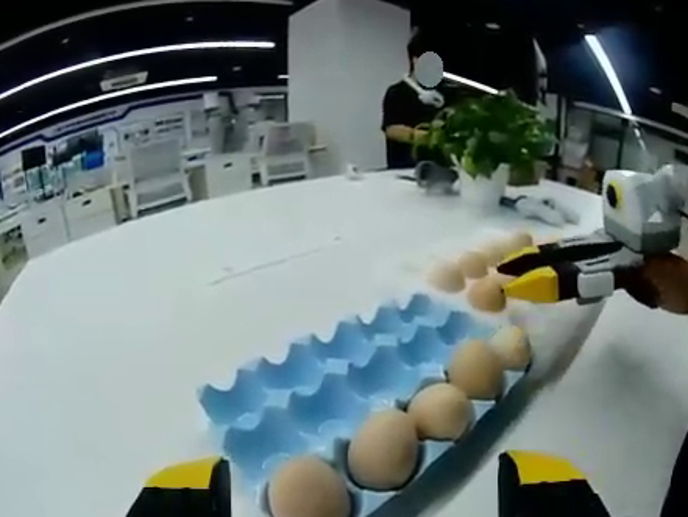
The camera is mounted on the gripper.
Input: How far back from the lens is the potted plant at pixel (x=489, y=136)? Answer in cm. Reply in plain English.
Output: Roughly 73.2 cm from the viewpoint.
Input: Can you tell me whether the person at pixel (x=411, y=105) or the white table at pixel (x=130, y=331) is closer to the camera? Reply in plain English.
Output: The white table is closer to the camera.
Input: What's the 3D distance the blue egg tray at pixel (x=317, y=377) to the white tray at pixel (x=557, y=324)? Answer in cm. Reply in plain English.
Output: Straight line: 29.3 cm.
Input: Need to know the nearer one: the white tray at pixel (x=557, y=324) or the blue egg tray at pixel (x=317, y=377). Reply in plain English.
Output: Looks like the blue egg tray.
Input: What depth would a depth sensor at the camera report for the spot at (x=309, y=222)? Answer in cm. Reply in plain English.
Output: Roughly 69.5 cm.
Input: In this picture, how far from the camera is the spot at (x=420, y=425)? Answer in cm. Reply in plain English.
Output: Estimated at 16.9 cm.
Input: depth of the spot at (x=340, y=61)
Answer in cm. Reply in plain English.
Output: 293.9 cm from the camera.
